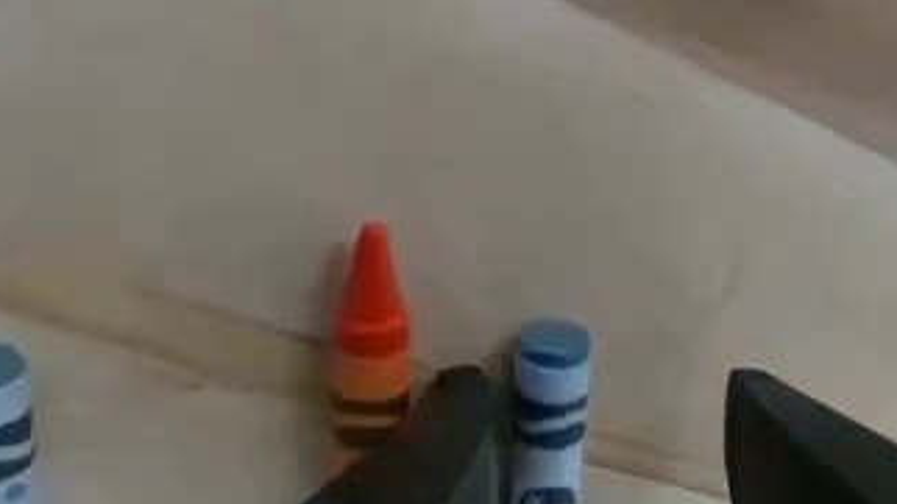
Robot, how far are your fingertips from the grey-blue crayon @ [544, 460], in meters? around 0.012 meters
